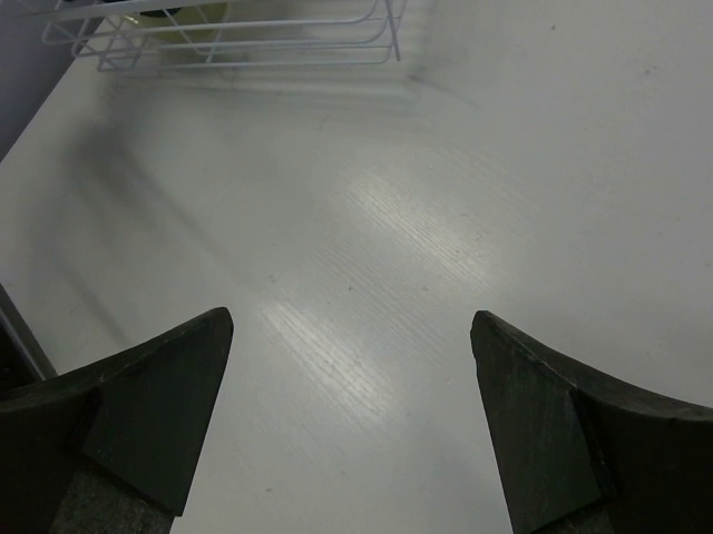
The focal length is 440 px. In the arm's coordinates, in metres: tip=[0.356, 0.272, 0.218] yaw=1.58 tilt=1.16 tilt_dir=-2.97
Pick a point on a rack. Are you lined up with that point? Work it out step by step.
Rack: at (218, 38)
Where the gripper would land if it went straight down: (449, 351)
Error right in the picture ≈ -0.229 m
Error up in the picture ≈ 0.331 m
Picture right, in the arm's axes = (cos(yaw), sin(yaw)) = (cos(1.58), sin(1.58)) = (-0.009, 1.000)
Picture up, in the arm's axes = (-sin(yaw), cos(yaw)) = (-1.000, -0.009)
Move = error right × picture right + error up × picture up = -0.229 × (-0.009, 1.000) + 0.331 × (-1.000, -0.009) = (-0.329, -0.232) m
Goal = tip + move = (0.356, 0.272) + (-0.329, -0.232) = (0.027, 0.040) m
Distance to move = √((-0.329)² + (-0.232)²) = 0.403 m
Lined up (within 0.02 m)? 0.403 ≥ 0.02, so no
